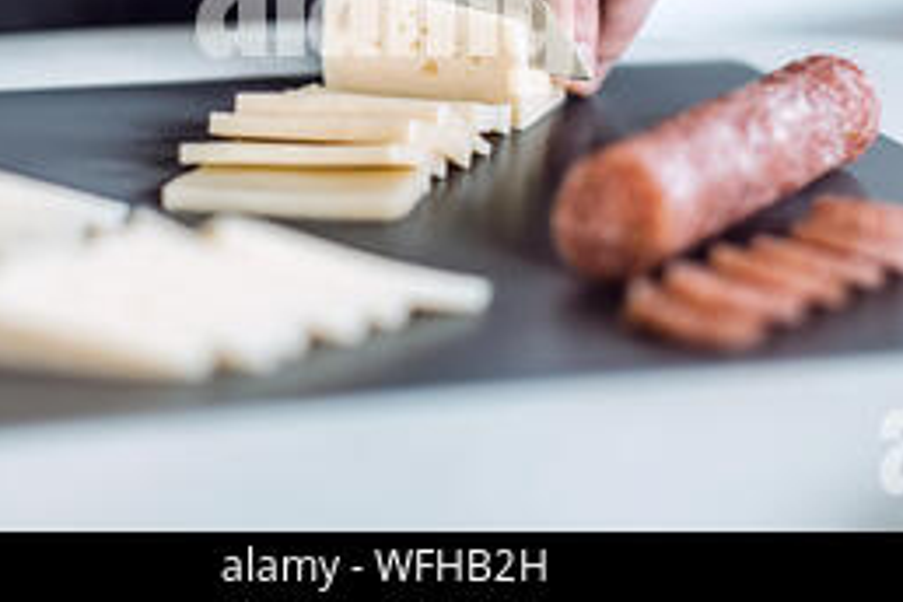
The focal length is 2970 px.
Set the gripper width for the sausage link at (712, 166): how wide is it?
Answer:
3.1 centimetres
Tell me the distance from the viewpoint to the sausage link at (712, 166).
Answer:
76.5 centimetres
